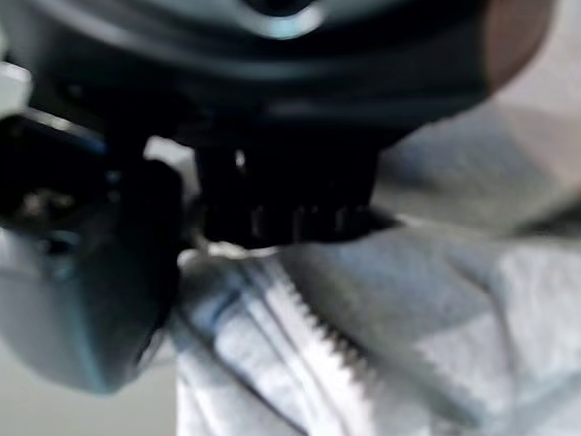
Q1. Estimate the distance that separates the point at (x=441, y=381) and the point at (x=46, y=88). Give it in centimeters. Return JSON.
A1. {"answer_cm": 10.6}

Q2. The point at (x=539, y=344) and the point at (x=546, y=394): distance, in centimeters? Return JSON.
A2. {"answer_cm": 1.3}

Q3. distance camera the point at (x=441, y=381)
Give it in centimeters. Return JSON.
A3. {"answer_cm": 7.8}

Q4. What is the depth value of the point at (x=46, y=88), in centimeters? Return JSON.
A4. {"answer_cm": 5.6}

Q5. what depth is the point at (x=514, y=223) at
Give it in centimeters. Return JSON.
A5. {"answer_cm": 13.6}

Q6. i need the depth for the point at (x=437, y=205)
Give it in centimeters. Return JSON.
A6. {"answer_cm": 14.2}

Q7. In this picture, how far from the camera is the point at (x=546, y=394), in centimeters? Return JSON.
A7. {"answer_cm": 7.6}

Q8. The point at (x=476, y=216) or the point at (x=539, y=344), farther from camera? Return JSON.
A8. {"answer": "point at (x=476, y=216)"}

